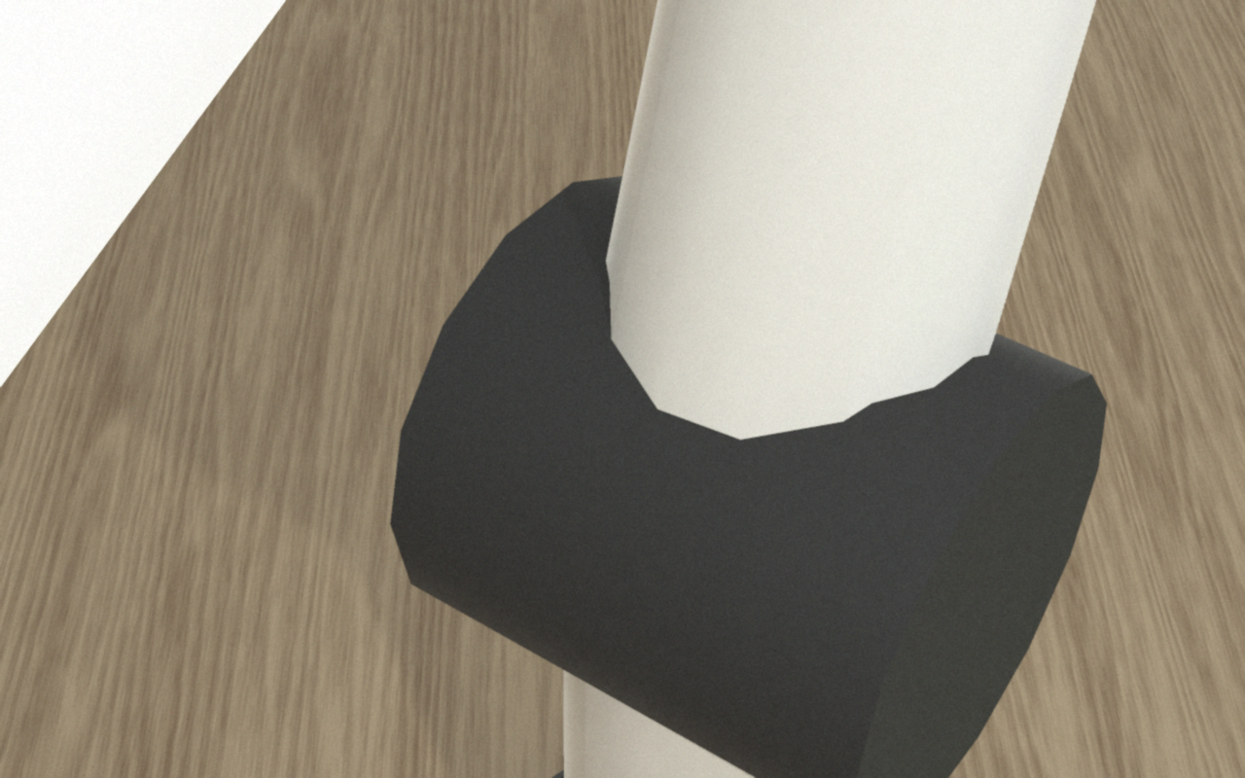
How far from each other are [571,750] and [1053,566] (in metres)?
0.123

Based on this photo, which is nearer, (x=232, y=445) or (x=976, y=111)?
(x=976, y=111)

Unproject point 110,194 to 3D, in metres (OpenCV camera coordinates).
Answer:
(-0.039, -0.015, 0.157)

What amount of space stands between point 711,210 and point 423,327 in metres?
0.426

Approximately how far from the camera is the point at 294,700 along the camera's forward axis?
2.156 feet

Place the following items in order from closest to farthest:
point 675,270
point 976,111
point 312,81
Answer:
point 976,111 < point 675,270 < point 312,81

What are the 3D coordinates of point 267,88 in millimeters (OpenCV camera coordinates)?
(-159, -135, 919)

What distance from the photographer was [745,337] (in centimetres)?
38.7

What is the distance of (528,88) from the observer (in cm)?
92.3

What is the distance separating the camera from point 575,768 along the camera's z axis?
1.609 ft

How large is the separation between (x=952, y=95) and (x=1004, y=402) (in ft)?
0.211

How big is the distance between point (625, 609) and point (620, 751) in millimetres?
64

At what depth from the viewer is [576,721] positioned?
47.8cm

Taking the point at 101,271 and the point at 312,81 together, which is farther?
the point at 312,81

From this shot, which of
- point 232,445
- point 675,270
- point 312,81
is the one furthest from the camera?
point 312,81

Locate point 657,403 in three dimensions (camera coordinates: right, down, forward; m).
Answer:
(0.007, 0.003, 0.402)

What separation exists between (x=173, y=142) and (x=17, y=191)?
0.068 ft

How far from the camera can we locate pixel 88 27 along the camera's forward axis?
0.470 feet

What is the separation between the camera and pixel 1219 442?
2.480 feet

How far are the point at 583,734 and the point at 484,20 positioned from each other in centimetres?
55.6

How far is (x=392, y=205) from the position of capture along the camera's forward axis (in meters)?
0.855

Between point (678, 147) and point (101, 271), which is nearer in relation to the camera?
point (678, 147)

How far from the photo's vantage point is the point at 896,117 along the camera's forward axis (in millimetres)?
363
